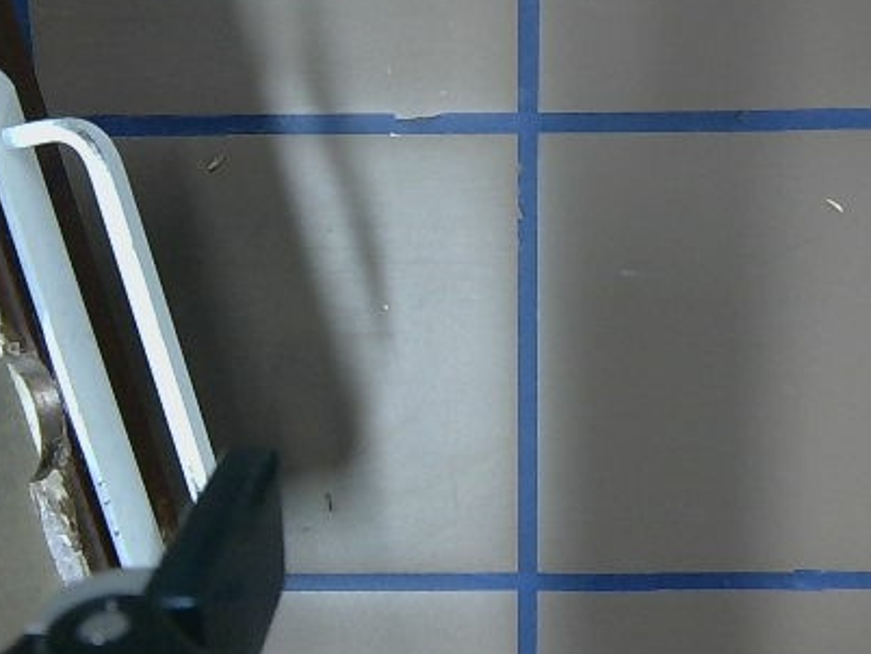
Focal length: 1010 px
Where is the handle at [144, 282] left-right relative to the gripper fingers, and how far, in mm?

Left: 137 millimeters

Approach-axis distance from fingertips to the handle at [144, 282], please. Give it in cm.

17.5 centimeters

